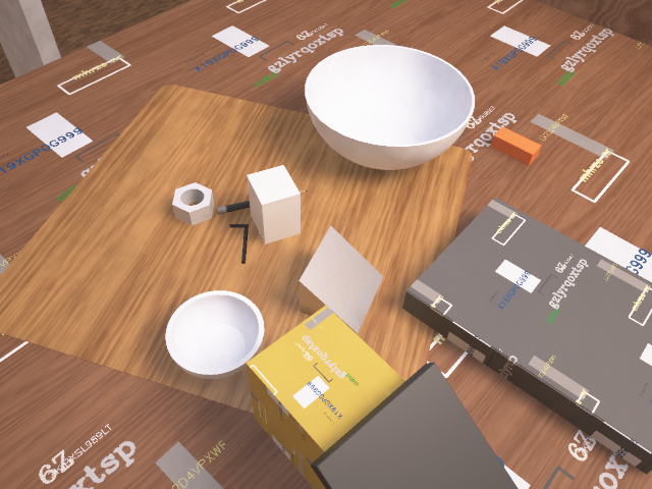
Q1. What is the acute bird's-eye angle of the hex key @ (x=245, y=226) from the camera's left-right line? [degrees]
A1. About 88 deg

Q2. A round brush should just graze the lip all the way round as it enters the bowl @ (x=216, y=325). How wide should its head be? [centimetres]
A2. About 7.4 centimetres

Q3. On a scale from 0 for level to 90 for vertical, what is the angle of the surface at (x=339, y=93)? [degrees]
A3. About 54 deg

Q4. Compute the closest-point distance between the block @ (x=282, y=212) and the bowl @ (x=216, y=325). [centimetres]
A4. About 8.6 centimetres

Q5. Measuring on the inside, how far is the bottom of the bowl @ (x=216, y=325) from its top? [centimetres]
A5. About 2.8 centimetres

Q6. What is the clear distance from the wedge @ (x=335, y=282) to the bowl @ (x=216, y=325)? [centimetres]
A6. About 4.0 centimetres

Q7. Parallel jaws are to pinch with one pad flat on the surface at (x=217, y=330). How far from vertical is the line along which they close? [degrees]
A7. About 1 deg

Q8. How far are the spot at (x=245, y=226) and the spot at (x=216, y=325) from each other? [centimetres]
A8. About 12.3 centimetres

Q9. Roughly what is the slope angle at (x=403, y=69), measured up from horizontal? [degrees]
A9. About 70 deg

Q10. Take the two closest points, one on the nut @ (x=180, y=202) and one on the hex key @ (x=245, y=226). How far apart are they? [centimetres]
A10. About 2.3 centimetres

